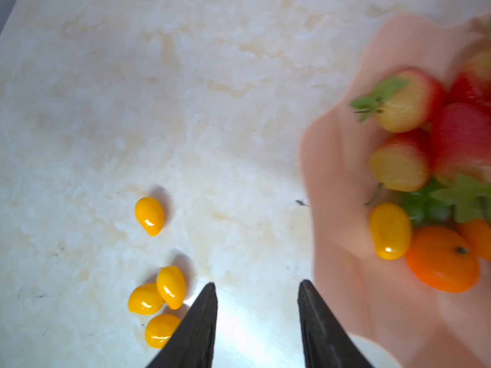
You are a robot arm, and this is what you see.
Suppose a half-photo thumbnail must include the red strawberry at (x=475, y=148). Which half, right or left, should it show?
right
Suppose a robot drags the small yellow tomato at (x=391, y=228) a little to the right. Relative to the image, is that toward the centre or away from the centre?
away from the centre
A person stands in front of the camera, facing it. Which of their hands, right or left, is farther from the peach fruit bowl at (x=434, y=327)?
right
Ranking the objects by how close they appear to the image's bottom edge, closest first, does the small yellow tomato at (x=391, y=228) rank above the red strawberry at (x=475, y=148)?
yes
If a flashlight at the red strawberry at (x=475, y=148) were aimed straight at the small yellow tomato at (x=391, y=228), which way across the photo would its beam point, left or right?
left
